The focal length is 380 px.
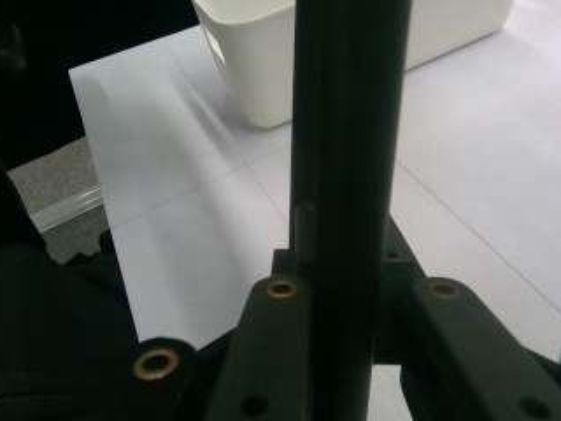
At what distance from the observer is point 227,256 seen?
0.24 m

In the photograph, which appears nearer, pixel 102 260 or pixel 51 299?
pixel 51 299

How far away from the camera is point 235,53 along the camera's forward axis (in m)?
0.26

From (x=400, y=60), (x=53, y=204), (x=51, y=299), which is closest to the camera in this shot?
(x=400, y=60)

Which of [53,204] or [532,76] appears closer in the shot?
[532,76]

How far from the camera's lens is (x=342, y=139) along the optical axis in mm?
60

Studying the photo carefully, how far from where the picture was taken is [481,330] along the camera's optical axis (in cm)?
6.0

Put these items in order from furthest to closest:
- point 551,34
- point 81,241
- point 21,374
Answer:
1. point 81,241
2. point 551,34
3. point 21,374

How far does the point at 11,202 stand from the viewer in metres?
0.43

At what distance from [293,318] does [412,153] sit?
235mm

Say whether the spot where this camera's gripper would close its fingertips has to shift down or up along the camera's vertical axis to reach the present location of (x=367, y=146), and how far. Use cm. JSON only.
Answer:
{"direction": "up", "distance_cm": 1.6}

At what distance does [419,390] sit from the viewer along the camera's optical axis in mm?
68

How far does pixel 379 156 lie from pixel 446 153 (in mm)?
233

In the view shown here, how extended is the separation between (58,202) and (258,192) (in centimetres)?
124.1

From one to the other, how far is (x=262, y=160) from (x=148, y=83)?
0.18 m

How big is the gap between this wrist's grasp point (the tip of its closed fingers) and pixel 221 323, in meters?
0.13

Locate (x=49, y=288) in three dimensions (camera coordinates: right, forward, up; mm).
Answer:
(-162, 277, -55)

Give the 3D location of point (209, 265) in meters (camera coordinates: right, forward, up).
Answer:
(-0.044, 0.244, -0.035)

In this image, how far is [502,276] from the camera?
204mm

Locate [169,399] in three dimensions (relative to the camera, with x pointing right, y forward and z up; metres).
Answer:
(-0.015, 0.052, -0.025)

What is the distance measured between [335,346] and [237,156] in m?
0.24

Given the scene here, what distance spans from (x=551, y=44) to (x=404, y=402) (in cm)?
33.4

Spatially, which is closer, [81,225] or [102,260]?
[102,260]

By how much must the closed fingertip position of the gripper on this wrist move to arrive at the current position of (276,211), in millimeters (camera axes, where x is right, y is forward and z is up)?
(-18, 149, 6)

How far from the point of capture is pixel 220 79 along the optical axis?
37.4 cm

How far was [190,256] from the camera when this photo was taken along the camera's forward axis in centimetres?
25.1

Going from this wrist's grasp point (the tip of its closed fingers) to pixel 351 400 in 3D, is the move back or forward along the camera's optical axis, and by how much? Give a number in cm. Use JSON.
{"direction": "back", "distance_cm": 3.2}
